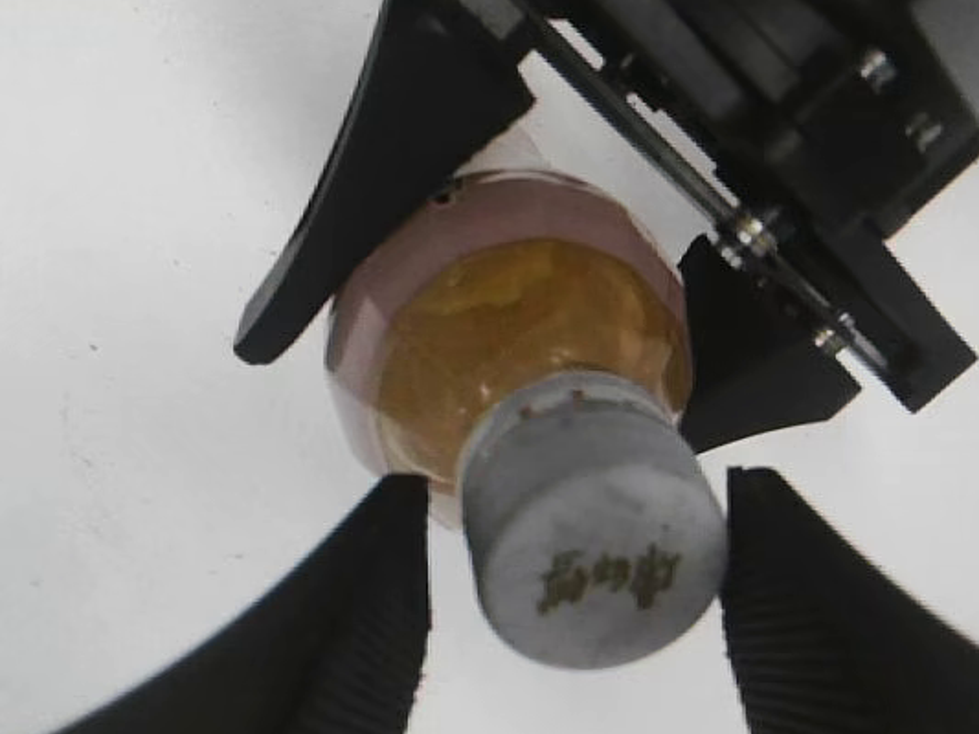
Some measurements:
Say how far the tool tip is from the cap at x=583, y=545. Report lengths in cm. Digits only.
2.2

